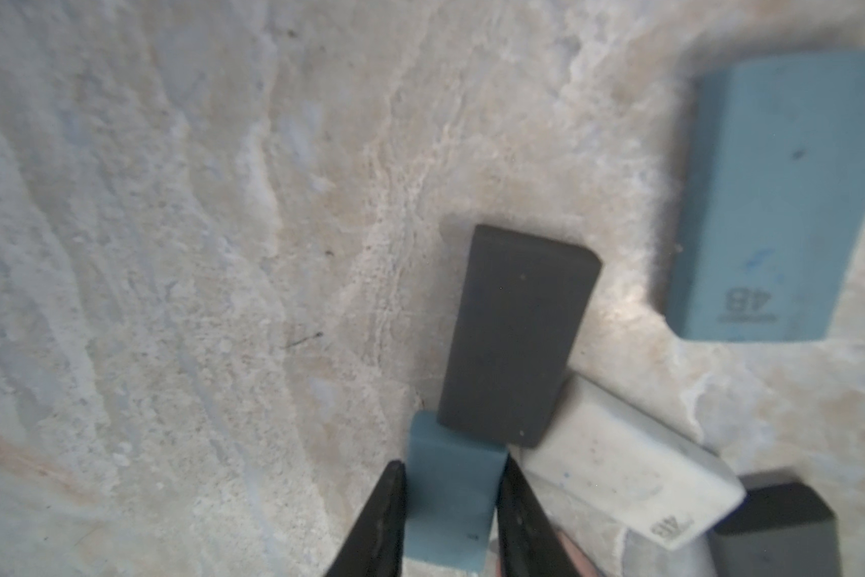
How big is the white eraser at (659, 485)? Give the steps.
Real span ≈ 4.5 cm
Endpoints: (552, 422), (718, 520)
Span in the image = sqrt((718 - 552)^2 + (520 - 422)^2) = 193 px
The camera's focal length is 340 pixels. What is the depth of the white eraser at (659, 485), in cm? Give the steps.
Distance = focal length * real span / span in the image = 340 * 4.5 / 193 = 7.9 cm
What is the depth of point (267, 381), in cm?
9.4
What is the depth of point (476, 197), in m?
0.070
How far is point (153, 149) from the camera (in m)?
0.075
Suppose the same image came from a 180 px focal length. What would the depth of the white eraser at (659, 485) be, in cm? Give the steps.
Distance = focal length * real span / span in the image = 180 * 4.5 / 193 = 4.2 cm
